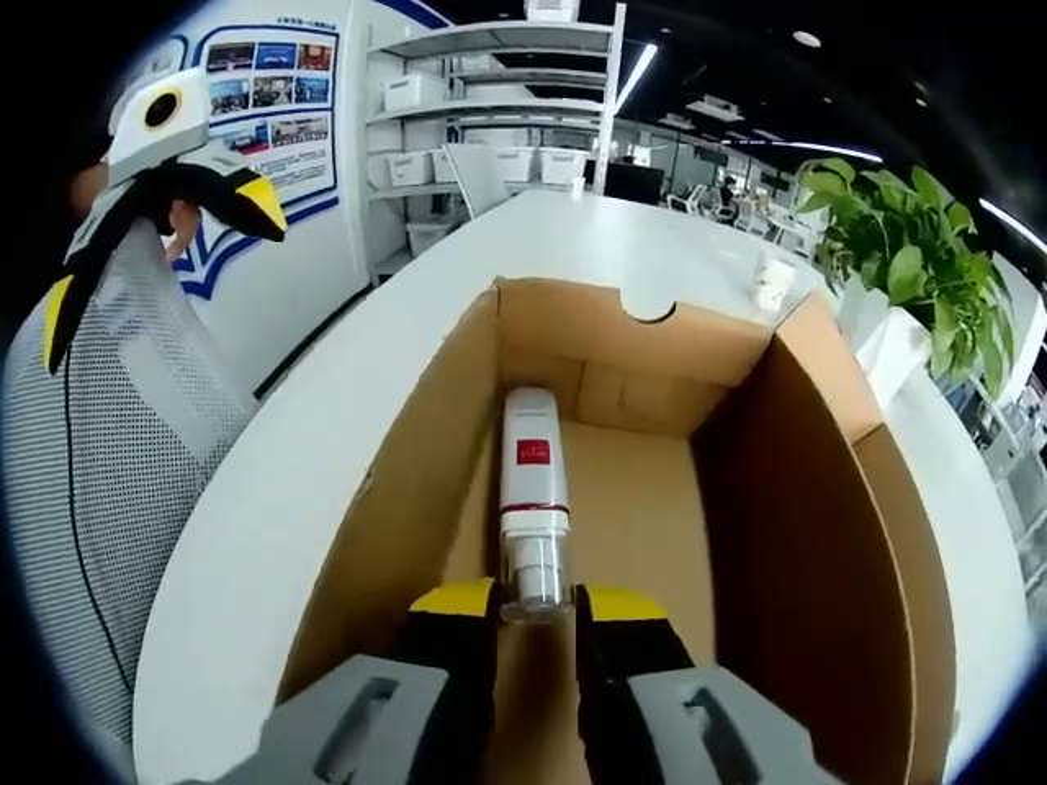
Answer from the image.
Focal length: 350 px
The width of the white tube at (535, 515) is 26 millimetres.
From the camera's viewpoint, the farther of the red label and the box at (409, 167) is the box.
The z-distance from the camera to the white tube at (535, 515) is 131 millimetres.
